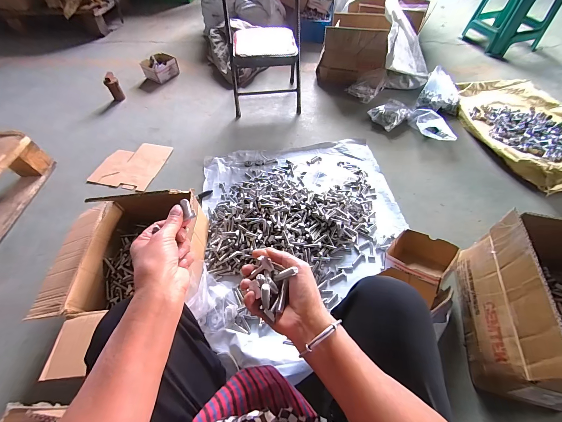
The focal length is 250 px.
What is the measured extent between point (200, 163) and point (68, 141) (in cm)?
69.0

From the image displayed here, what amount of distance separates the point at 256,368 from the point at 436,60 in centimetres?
190.7

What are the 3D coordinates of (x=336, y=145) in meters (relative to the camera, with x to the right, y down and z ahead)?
(0.242, -0.288, 1.087)

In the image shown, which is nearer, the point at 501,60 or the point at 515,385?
the point at 515,385

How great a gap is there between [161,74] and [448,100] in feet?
5.070

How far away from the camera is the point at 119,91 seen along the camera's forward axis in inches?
53.86

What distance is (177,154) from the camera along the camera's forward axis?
1110mm

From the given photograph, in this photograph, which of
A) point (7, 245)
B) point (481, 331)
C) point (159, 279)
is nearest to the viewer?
point (159, 279)

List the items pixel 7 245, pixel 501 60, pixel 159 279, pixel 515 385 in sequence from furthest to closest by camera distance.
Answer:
pixel 501 60 → pixel 7 245 → pixel 515 385 → pixel 159 279

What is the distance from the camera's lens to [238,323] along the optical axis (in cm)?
68.2

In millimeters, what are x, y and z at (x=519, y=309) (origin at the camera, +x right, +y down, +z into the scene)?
(478, 197, 499)

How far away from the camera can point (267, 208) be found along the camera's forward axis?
0.806m

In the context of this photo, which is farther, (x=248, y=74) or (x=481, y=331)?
(x=248, y=74)

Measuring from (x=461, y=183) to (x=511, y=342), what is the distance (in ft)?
2.100

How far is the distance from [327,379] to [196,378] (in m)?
0.154

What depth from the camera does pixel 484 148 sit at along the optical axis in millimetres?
1041

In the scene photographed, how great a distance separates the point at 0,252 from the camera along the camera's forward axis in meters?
0.845

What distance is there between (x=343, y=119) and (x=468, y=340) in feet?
3.303

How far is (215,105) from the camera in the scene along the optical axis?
130.3 cm

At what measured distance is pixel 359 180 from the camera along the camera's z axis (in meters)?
0.959

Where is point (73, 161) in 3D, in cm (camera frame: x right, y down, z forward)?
(-89.8, -21.5, 107.4)

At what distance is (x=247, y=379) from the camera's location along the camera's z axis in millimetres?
307

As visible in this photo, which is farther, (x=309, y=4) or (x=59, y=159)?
(x=309, y=4)
